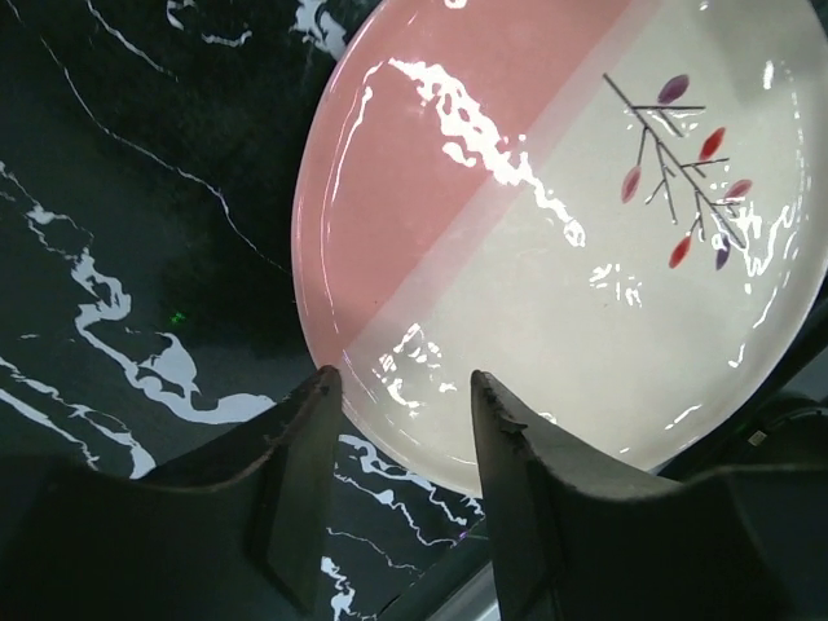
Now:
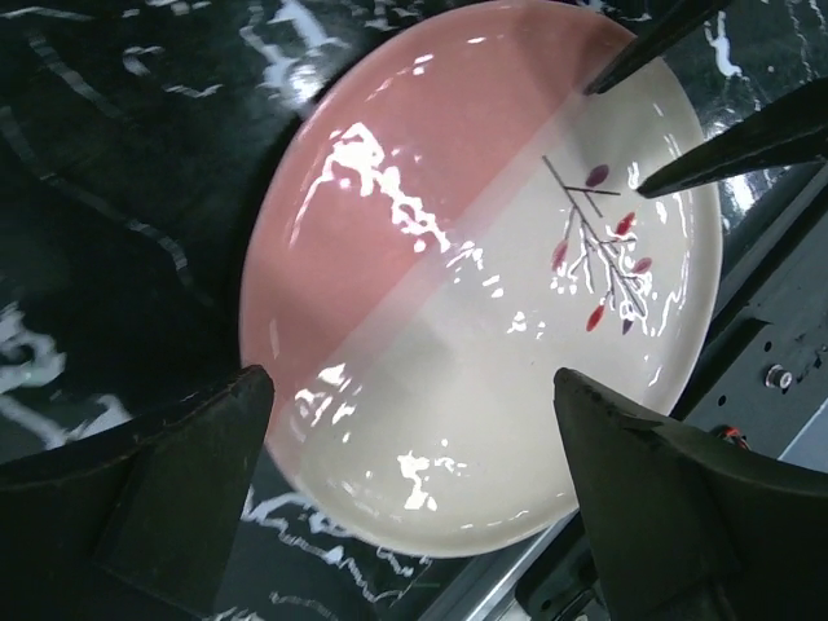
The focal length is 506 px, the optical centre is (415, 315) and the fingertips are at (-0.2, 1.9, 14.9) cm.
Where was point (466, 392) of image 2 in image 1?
[530, 336]
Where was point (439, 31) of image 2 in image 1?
out of view
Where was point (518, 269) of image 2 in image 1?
[582, 203]
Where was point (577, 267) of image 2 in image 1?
[654, 196]
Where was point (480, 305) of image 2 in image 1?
[543, 243]
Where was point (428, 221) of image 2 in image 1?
[480, 155]
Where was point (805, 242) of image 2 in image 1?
out of view
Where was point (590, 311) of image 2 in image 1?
[673, 244]
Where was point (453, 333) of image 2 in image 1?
[515, 273]
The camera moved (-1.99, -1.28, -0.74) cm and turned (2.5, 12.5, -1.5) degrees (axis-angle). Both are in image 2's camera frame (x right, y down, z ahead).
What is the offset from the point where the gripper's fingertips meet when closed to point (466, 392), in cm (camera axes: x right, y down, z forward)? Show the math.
Match in image 1: (530, 336)
Lens distortion: small
Corrected for the turn = (530, 336) rotated by (-2.5, -12.5, 1.5) degrees = (417, 359)
Parallax in x = 417 - 466 = -49 px
Pixels from centre = 417 - 415 = 2 px
Depth = (focal length · move right - pixels from centre · move ahead) / parallax = (506 · (-1.99) - 2 · (-0.74)) / (-49) = (-1006.94 - (-1.48)) / (-49) = -1005.46 / (-49) = 20.5 cm
Right of the camera = (x - centre x) · depth / focal length = (466 - 415) · 20.5 / 506 = 2.1 cm
Down from the camera = (y - centre y) · depth / focal length = (392 - 315) · 20.5 / 506 = 3.1 cm
Offset = (right, down, depth) - fingertips = (2.1, 3.1, 20.5) - (-0.2, 1.9, 14.9) = (2.3, 1.2, 5.6) cm
If I closed now, would that point be between the fingertips? no
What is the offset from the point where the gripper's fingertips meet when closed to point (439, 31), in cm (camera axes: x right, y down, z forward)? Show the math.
Match in image 1: out of view, so can't triangulate
Depth ≈ 15.5 cm
Right of the camera = (x - centre x) · depth / focal length = (439 - 415) · 15.5 / 506 = 0.7 cm
Down from the camera = (y - centre y) · depth / focal length = (31 - 315) · 15.5 / 506 = -8.7 cm
Offset = (right, down, depth) - fingertips = (0.7, -8.7, 15.5) - (-0.2, 1.9, 14.9) = (0.9, -10.6, 0.6) cm
If I closed now, would that point be between the fingertips? no
